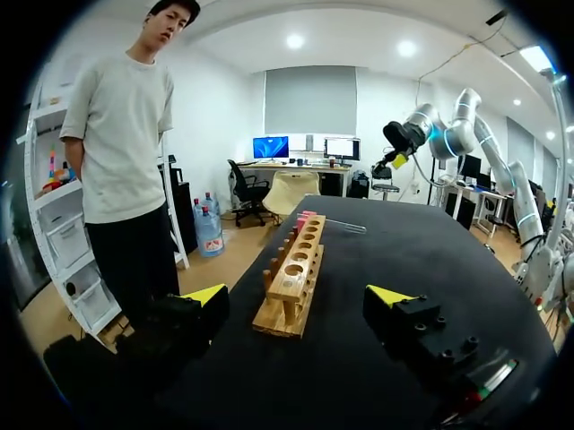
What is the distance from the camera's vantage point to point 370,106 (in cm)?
238.8

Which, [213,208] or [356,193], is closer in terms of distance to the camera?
[213,208]

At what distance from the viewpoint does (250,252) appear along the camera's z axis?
1.803 m

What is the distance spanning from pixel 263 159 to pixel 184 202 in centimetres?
165.0

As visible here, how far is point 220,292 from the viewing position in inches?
3.83

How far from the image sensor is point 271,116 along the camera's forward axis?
280.0cm

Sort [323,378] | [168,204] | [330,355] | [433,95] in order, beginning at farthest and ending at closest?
1. [433,95]
2. [168,204]
3. [330,355]
4. [323,378]

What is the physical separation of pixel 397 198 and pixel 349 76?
214.2cm

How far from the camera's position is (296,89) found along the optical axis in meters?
2.530

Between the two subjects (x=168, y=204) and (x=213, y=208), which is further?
(x=213, y=208)

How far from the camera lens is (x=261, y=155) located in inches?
111.00

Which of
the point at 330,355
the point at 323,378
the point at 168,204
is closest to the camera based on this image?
the point at 323,378

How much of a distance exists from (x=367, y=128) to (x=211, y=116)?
2.266 meters

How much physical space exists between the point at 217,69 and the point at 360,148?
7.831 feet

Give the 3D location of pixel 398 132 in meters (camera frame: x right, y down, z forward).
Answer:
(0.296, -0.250, 0.443)

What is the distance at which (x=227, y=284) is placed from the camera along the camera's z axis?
1.342 m

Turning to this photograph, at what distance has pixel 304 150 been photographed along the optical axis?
9.412ft

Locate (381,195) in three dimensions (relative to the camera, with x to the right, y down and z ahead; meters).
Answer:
(1.315, -0.356, 2.671)

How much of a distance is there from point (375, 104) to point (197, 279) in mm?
3228

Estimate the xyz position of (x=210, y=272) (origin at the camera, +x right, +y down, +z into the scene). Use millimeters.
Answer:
(-733, 463, 1461)

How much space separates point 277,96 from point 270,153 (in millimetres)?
1037

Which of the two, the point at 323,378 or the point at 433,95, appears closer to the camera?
the point at 323,378

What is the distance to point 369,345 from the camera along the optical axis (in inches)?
7.69
